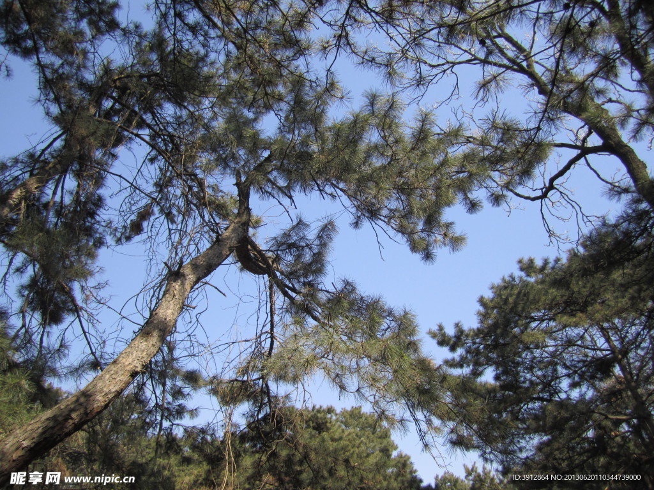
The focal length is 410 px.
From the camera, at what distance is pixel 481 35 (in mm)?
3553

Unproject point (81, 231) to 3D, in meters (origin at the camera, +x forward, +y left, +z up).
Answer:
(3.53, 2.11, 0.11)

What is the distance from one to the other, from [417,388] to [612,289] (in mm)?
2899

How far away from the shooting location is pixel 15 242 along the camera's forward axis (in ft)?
7.91

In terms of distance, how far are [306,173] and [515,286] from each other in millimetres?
6166

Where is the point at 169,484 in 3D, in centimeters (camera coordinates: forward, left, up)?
(354, 136, -206)

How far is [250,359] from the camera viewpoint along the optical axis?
346 centimetres

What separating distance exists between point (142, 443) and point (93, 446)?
39 cm

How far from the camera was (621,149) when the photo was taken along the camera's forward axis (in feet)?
11.6

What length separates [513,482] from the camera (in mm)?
5961

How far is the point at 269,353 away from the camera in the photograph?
3.61m

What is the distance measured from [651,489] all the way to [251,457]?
15.6 ft

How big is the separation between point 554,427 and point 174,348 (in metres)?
5.03

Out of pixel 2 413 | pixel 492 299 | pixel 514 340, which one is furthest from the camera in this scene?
pixel 492 299

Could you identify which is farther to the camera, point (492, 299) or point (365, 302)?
point (492, 299)

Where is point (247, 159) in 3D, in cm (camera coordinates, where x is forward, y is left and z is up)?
(412, 80, 86)

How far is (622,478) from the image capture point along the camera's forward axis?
197 inches

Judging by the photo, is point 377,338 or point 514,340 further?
point 514,340

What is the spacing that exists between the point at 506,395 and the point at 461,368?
1298 mm

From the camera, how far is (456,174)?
4.21 m

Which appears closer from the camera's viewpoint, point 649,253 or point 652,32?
point 652,32

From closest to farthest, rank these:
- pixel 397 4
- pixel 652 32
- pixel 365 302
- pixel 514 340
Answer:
pixel 652 32
pixel 397 4
pixel 365 302
pixel 514 340

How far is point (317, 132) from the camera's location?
370 centimetres
